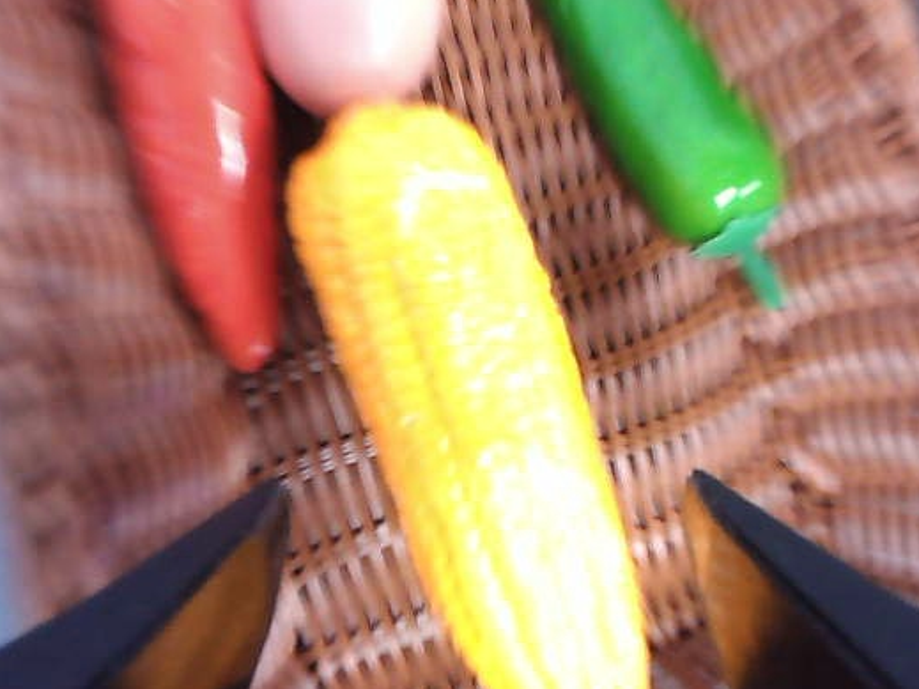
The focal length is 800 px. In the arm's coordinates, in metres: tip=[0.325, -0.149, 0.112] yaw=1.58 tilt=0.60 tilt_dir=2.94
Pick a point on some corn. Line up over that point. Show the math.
Corn: at (468, 429)
Where the gripper would land: (472, 495)
Gap right in the image ≈ -0.001 m
Gap up in the image ≈ 0.012 m
Image right, in the arm's axes = (cos(yaw), sin(yaw)) = (cos(1.58), sin(1.58)) = (-0.009, 1.000)
Image up, in the arm's axes = (-sin(yaw), cos(yaw)) = (-1.000, -0.009)
Move = gap right × image right + gap up × image up = -0.001 × (-0.009, 1.000) + 0.012 × (-1.000, -0.009) = (-0.012, -0.001) m
New position = tip + move = (0.325, -0.149) + (-0.012, -0.001) = (0.313, -0.150) m
Distance to move = √((-0.012)² + (-0.001)²) = 0.012 m
Lined up before the move (within 0.02 m)? 0.012 < 0.02, so yes
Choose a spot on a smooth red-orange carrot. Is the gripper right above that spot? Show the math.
Smooth red-orange carrot: at (186, 108)
Where the gripper would land: (472, 495)
Gap right in the image ≈ -0.059 m
Gap up in the image ≈ 0.079 m
Image right, in the arm's axes = (cos(yaw), sin(yaw)) = (cos(1.58), sin(1.58)) = (-0.009, 1.000)
Image up, in the arm's axes = (-sin(yaw), cos(yaw)) = (-1.000, -0.009)
Move = gap right × image right + gap up × image up = -0.059 × (-0.009, 1.000) + 0.079 × (-1.000, -0.009) = (-0.078, -0.060) m
New position = tip + move = (0.325, -0.149) + (-0.078, -0.060) = (0.247, -0.209) m
Distance to move = √((-0.078)² + (-0.060)²) = 0.098 m
Lined up (within 0.02 m)? 0.098 ≥ 0.02, so no
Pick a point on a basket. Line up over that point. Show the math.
Basket: at (829, 410)
Where the gripper would land: (472, 495)
Gap right in the image ≈ 0.093 m
Gap up in the image ≈ 0.020 m
Image right, in the arm's axes = (cos(yaw), sin(yaw)) = (cos(1.58), sin(1.58)) = (-0.009, 1.000)
Image up, in the arm's axes = (-sin(yaw), cos(yaw)) = (-1.000, -0.009)
Move = gap right × image right + gap up × image up = 0.093 × (-0.009, 1.000) + 0.020 × (-1.000, -0.009) = (-0.021, 0.093) m
New position = tip + move = (0.325, -0.149) + (-0.021, 0.093) = (0.304, -0.056) m
Distance to move = √((-0.021)² + 0.093²) = 0.095 m
Lined up before the move (within 0.02 m)? 0.095 ≥ 0.02, so no
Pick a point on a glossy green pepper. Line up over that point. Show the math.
Glossy green pepper: at (645, 64)
Where the gripper would land: (472, 495)
Gap right in the image ≈ 0.042 m
Gap up in the image ≈ 0.099 m
Image right, in the arm's axes = (cos(yaw), sin(yaw)) = (cos(1.58), sin(1.58)) = (-0.009, 1.000)
Image up, in the arm's axes = (-sin(yaw), cos(yaw)) = (-1.000, -0.009)
Move = gap right × image right + gap up × image up = 0.042 × (-0.009, 1.000) + 0.099 × (-1.000, -0.009) = (-0.099, 0.041) m
New position = tip + move = (0.325, -0.149) + (-0.099, 0.041) = (0.226, -0.108) m
Distance to move = √((-0.099)² + 0.041²) = 0.107 m
Lined up before the move (within 0.02 m)? 0.107 ≥ 0.02, so no
